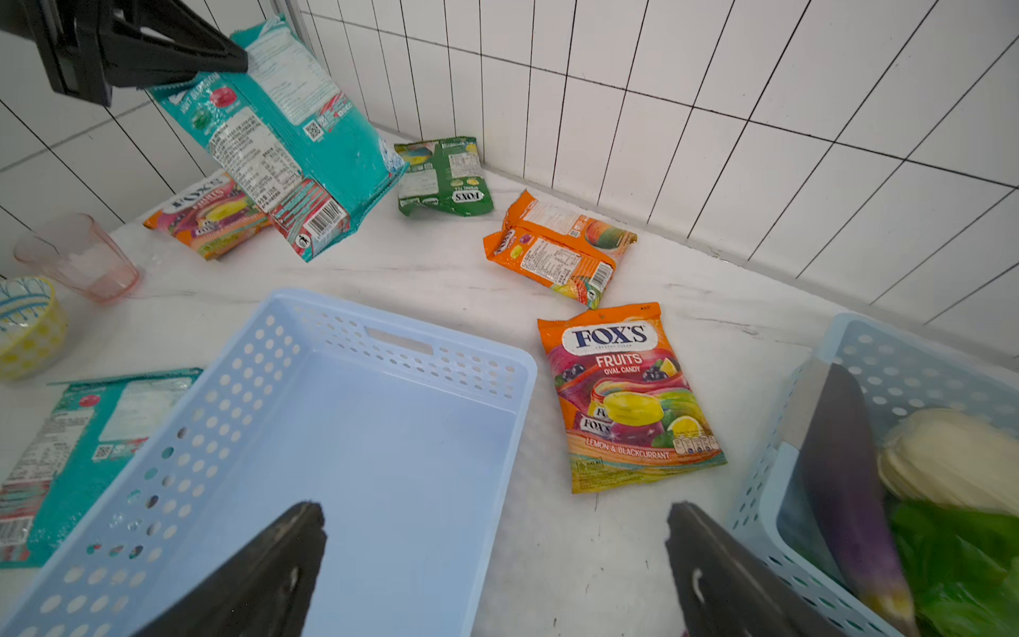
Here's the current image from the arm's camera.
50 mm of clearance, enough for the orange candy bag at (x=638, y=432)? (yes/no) no
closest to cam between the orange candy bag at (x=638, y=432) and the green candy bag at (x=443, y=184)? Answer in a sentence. Looking at the orange candy bag at (x=638, y=432) and the green candy bag at (x=443, y=184), the camera sits closer to the orange candy bag.
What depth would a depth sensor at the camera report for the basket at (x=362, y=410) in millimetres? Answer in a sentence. The distance between the camera and the basket at (x=362, y=410) comes out to 343 mm.
